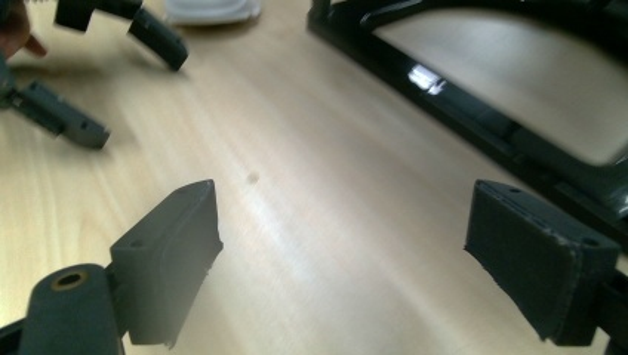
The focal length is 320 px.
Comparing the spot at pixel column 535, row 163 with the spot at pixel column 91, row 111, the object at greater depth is the spot at pixel column 91, row 111.
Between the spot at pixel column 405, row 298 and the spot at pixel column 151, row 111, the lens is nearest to the spot at pixel column 405, row 298.
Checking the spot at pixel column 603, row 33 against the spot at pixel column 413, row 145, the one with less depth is the spot at pixel column 413, row 145.
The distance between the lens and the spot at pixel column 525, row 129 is 17.8 centimeters.
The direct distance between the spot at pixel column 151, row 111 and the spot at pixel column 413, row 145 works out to 16.6 centimeters.
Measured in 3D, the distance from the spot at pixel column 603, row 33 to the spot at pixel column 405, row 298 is 29.1 centimeters.
